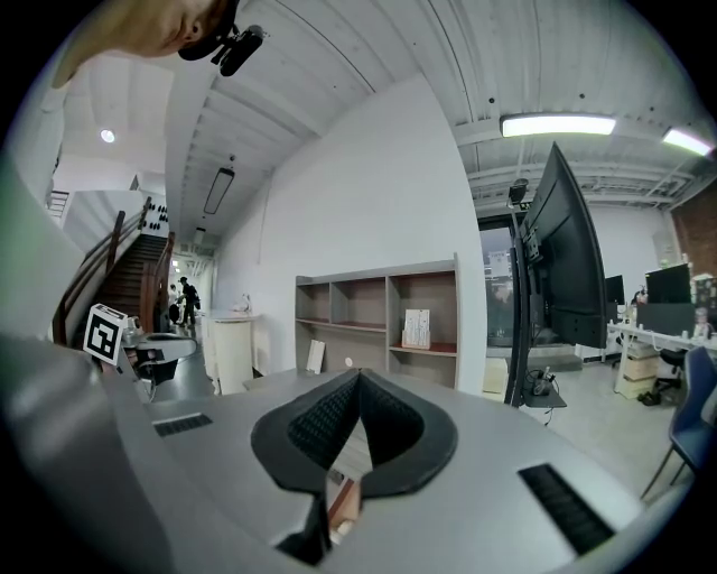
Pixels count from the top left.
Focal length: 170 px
Measured from the camera, the surface at (375,324) is seventy-nine centimetres away.
The straight-line distance between the surface at (375,324) and the surface at (292,359) is eighty-three centimetres.
The surface at (453,224) is at a depth of sixty-three centimetres.
The surface at (329,237) sits one hundred five centimetres from the camera.
The camera depth at the surface at (292,359) is one hundred twenty-one centimetres.
